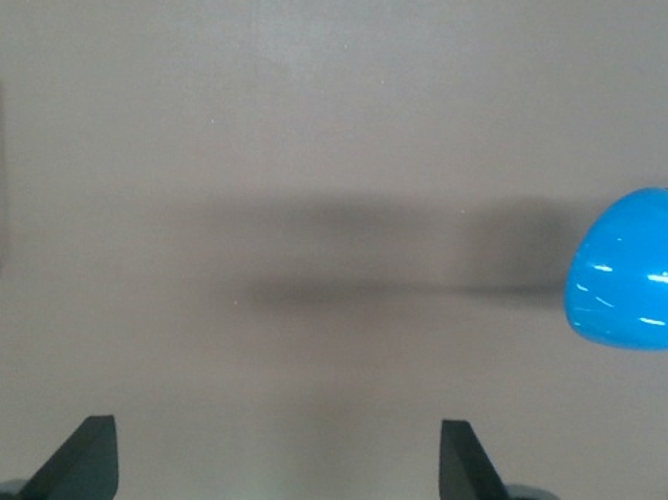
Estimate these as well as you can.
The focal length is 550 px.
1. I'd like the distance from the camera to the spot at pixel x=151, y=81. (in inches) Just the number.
20.6
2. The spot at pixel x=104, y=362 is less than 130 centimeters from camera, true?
Yep.
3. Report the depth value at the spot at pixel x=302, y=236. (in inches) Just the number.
22.3
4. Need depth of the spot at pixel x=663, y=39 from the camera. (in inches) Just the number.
20.5
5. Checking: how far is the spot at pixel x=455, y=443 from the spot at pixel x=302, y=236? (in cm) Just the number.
44.1
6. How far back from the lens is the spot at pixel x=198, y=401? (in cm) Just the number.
61.7
